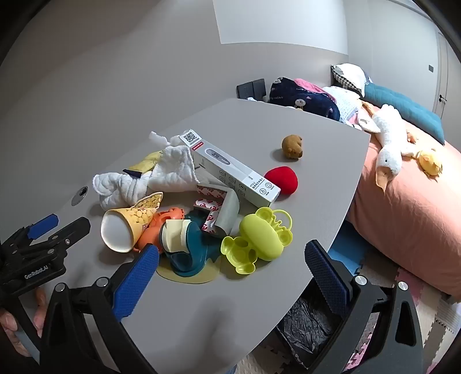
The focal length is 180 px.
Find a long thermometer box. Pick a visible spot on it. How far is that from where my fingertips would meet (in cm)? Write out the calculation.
Where the fingertips would meet: pixel (232, 242), depth ≈ 12.9 cm
Long thermometer box: pixel (248, 185), depth ≈ 21.8 cm
Forward = object depth - fingertip depth = 21.8 - 12.9 = 8.9 cm
Right of the fingertips ≈ 2.0 cm
Down from the fingertips ≈ -4.7 cm
Straight-line distance = √(forward² + right² + down²) = √(8.9² + 2.0² + (-4.7)²) = 10.3 cm
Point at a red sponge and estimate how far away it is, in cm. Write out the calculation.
Pixel: (282, 177)
Edges: (273, 168), (295, 190)
Apparent size = √((295 - 273)² + (190 - 168)²) = 31 px
Actual size ≈ 4.3 cm
Depth = focal length · actual size / apparent size = 180 · 4.3 / 31 = 25.0 cm
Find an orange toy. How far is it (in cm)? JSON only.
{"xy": [149, 236], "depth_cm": 18.4}
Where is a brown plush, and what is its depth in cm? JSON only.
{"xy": [292, 144], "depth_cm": 27.9}
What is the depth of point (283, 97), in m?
0.620
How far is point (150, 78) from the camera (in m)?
0.365
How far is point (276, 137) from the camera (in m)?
0.350
